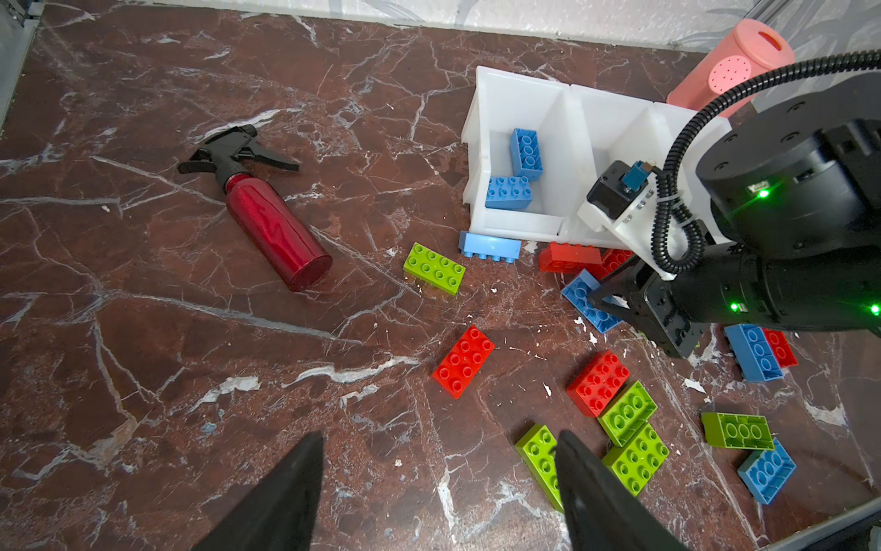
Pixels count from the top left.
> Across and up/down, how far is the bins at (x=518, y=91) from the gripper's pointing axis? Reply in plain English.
The alignment correction needed for the bins at (x=518, y=91) in gripper coordinates is 10.4 cm to the right and 10.5 cm up.
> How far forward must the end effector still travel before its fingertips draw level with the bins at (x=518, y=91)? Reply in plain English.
The fingertips would draw level with the bins at (x=518, y=91) after a forward move of 37.4 cm.
